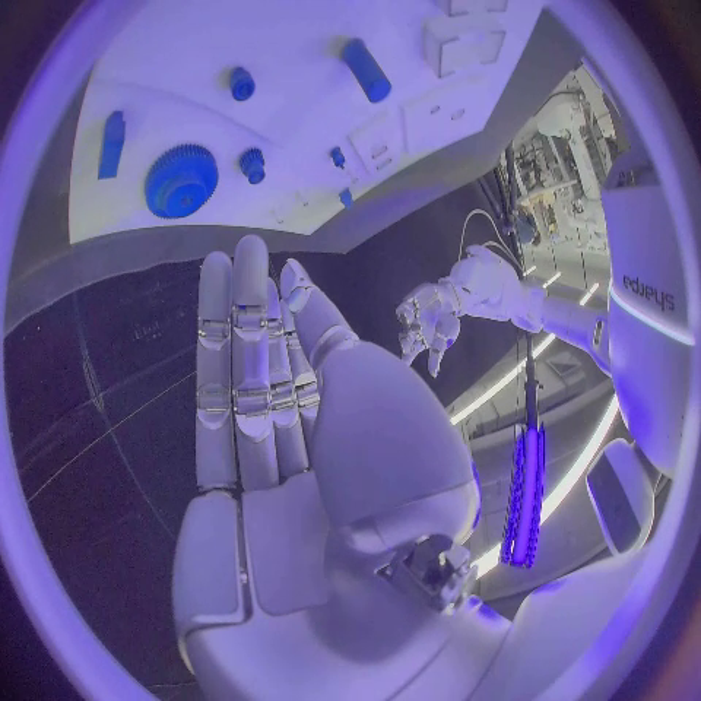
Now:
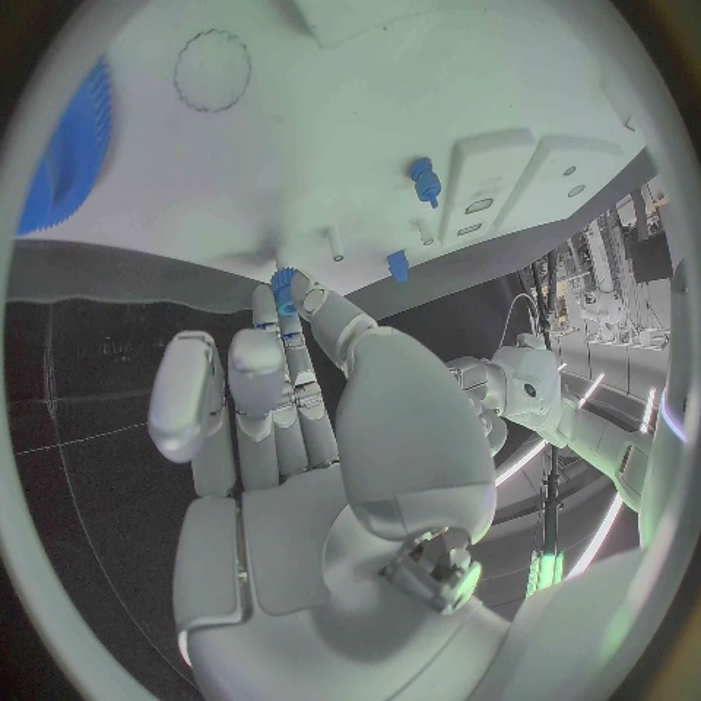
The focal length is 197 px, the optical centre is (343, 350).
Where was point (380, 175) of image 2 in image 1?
[317, 163]
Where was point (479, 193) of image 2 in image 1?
[376, 148]
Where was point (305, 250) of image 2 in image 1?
[289, 205]
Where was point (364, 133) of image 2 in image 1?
[304, 154]
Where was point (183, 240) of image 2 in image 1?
[230, 215]
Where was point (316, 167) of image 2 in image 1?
[287, 171]
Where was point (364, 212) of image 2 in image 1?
[315, 178]
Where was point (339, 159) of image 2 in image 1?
[296, 165]
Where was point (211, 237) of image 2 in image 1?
[243, 211]
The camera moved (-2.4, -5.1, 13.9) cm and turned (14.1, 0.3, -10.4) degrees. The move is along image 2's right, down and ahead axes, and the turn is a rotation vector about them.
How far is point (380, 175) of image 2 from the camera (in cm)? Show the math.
Match in image 1: (317, 163)
Lens distortion: too large to triangulate
Depth by eye ≈ 9.1 cm
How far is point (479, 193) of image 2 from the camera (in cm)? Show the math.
Match in image 1: (376, 148)
Lens distortion: too large to triangulate
Depth by eye ≈ 10.3 cm
